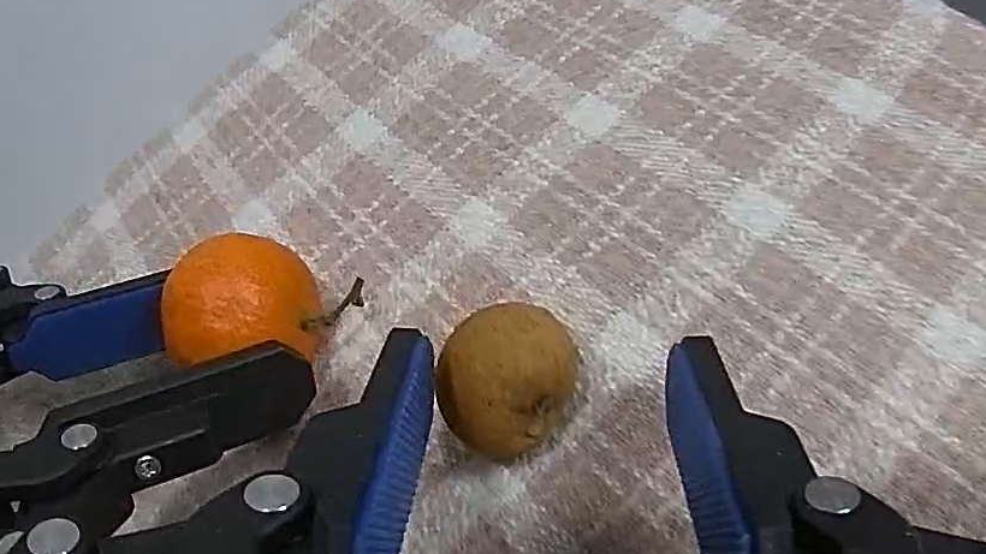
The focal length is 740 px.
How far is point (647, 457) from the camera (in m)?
0.124
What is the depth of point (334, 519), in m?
0.075
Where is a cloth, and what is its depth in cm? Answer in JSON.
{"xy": [586, 94], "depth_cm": 17.9}
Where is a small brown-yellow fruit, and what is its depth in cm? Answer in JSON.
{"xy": [506, 370], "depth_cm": 11.9}
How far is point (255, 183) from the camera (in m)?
0.194
